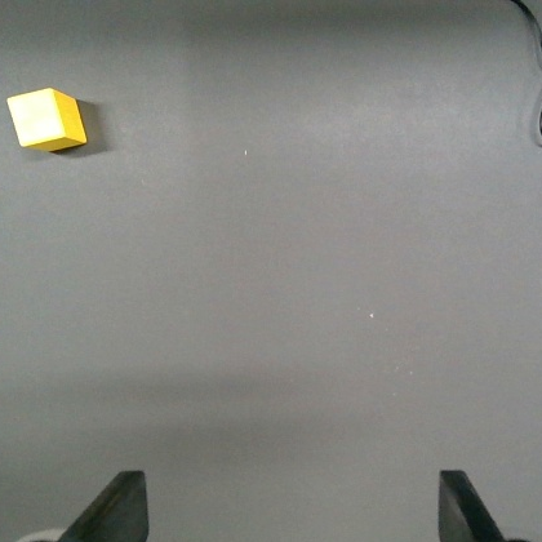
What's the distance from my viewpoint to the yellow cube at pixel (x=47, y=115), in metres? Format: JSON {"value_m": 0.512}
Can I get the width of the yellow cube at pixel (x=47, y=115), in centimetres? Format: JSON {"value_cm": 6.6}
